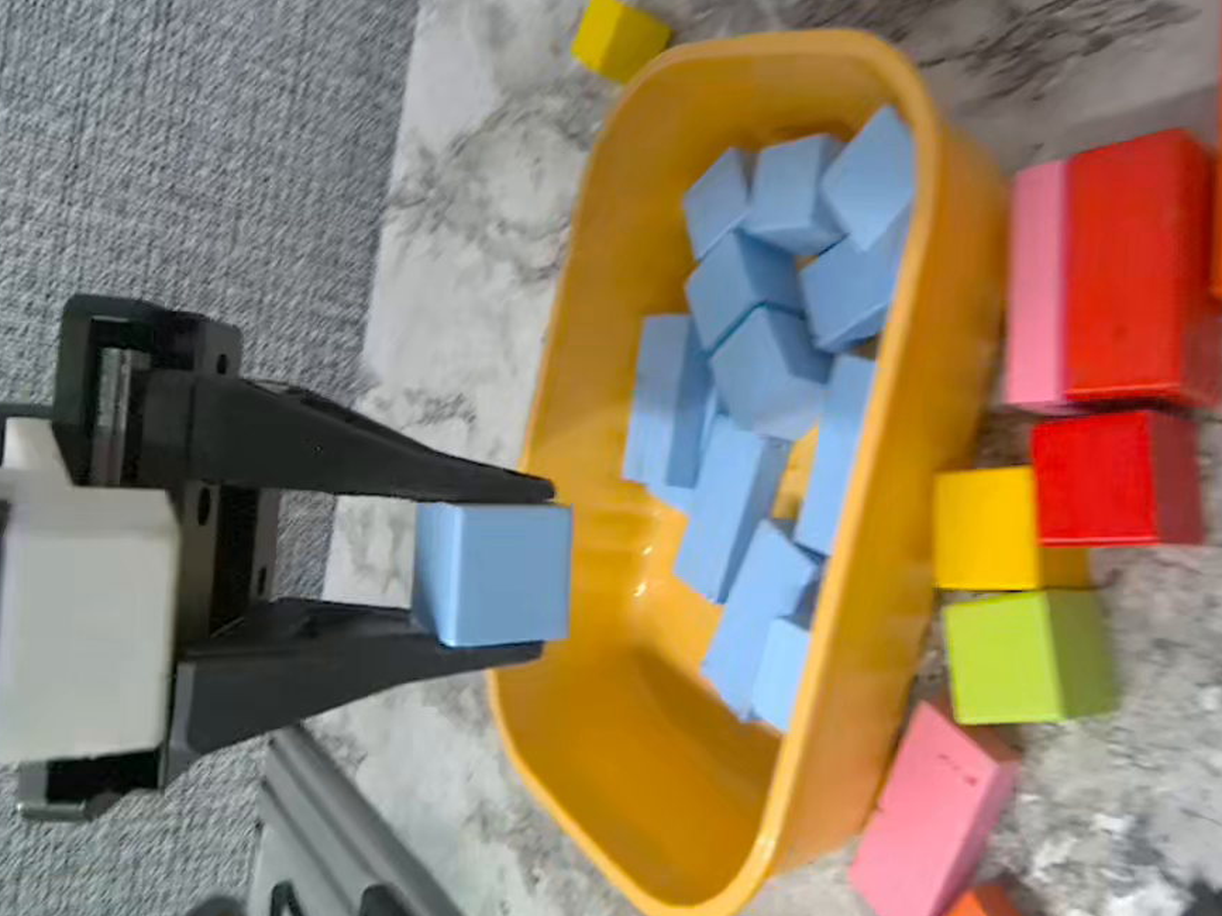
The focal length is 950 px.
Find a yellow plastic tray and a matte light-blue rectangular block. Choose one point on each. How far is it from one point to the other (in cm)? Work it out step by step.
Yellow plastic tray: pixel (699, 802), depth ≈ 33.8 cm
Matte light-blue rectangular block: pixel (878, 168), depth ≈ 27.3 cm
Difference in the image plane ≈ 20.2 cm
Depth difference = 33.8 - 27.3 = 6.5 cm
Straight-line distance = √(difference in the image plane² + depth difference²) = √(20.2² + 6.5²) = 21.2 cm
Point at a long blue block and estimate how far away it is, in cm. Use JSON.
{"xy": [746, 461], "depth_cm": 34.6}
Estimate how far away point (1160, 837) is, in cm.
24.1
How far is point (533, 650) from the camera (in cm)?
22.7
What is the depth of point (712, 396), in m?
0.364
